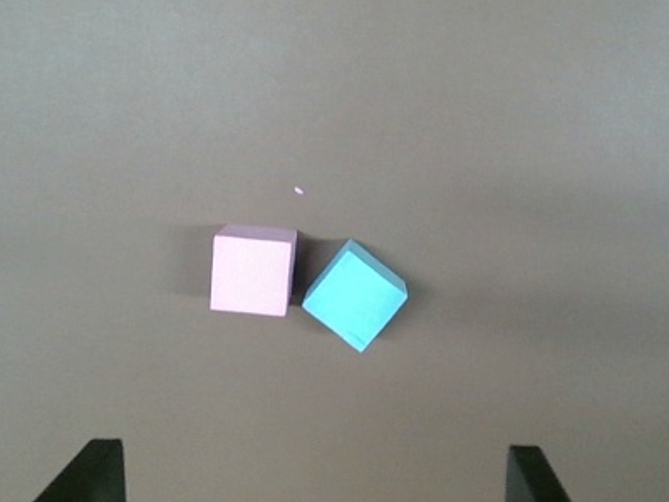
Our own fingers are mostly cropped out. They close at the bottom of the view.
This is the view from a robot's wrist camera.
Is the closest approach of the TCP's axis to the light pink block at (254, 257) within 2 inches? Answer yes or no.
no
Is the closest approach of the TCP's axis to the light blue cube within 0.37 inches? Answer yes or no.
no
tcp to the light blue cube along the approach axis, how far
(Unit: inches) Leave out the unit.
13.9
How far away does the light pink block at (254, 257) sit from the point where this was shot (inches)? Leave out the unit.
20.4
